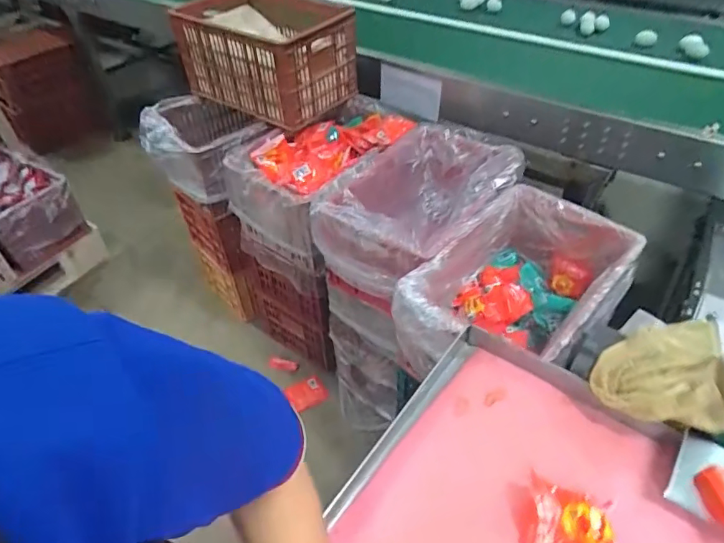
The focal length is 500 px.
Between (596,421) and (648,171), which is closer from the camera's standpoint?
(596,421)

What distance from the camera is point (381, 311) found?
123.6cm

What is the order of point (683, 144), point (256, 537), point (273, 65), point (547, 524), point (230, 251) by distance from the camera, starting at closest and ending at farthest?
point (256, 537) → point (547, 524) → point (683, 144) → point (273, 65) → point (230, 251)

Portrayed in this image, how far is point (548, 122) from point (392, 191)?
432mm

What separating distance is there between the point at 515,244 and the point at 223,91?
961 mm

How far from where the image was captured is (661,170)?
1.19 m

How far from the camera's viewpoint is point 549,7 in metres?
1.50

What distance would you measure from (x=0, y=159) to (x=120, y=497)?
2.16 metres

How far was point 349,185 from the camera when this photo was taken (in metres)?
1.22

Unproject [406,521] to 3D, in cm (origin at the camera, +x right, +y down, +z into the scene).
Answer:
(5.7, 32.1, 63.6)

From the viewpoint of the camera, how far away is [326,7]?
1465 millimetres

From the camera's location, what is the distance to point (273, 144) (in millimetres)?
1284

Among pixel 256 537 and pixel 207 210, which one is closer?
pixel 256 537

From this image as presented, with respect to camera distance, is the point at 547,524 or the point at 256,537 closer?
the point at 256,537

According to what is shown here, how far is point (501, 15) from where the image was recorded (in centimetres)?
155.8

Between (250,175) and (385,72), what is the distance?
0.49m

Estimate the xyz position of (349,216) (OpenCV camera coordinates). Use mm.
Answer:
(-28, -125, 1119)

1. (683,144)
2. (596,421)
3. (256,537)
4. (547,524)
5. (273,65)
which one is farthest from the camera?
(273,65)

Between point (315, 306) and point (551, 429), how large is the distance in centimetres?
89.9

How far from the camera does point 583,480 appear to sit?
0.68 m

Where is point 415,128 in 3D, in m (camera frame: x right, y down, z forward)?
(0.141, -0.376, 1.303)

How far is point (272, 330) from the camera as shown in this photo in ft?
5.90

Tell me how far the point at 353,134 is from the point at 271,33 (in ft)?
1.31
